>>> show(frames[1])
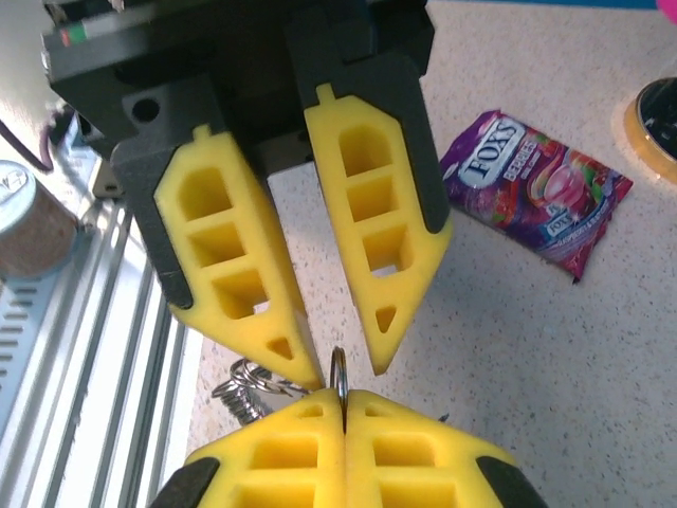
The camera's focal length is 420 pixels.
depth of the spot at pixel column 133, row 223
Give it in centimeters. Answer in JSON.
{"estimate_cm": 37.0}
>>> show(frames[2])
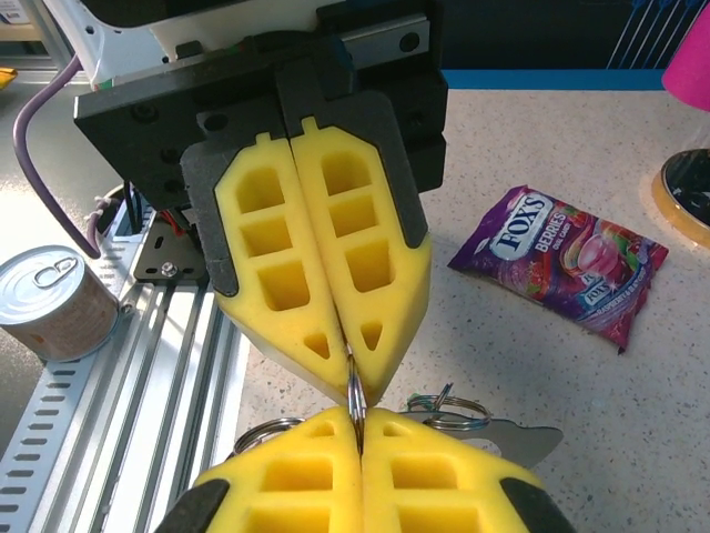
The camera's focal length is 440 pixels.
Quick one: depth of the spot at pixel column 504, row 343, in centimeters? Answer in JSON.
{"estimate_cm": 37.1}
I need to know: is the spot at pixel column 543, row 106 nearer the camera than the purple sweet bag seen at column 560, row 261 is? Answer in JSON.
{"estimate": false}
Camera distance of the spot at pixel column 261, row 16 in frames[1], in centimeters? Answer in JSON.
{"estimate_cm": 8.9}
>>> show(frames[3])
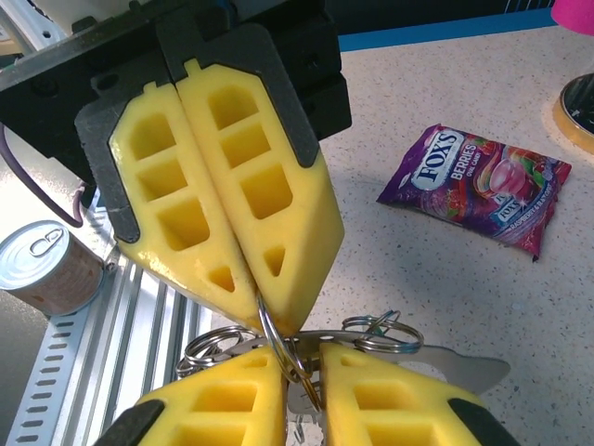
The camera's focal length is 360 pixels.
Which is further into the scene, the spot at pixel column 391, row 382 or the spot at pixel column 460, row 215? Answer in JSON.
{"estimate": "spot at pixel column 460, row 215"}
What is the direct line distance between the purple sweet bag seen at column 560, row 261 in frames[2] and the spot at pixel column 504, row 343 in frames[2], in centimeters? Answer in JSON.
{"estimate_cm": 9.2}
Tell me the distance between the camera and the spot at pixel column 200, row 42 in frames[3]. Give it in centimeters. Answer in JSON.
{"estimate_cm": 9.2}
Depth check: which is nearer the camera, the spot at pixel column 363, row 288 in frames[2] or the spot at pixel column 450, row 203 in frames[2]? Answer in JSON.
{"estimate": "spot at pixel column 363, row 288 in frames[2]"}
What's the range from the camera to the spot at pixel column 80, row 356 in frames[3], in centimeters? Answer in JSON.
{"estimate_cm": 33.6}
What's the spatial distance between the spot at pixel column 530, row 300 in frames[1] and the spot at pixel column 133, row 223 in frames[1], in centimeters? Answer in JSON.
{"estimate_cm": 35.5}
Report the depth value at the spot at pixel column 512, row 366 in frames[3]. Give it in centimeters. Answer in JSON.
{"estimate_cm": 29.6}
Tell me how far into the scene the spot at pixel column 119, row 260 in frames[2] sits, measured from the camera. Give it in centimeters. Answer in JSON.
{"estimate_cm": 42.5}
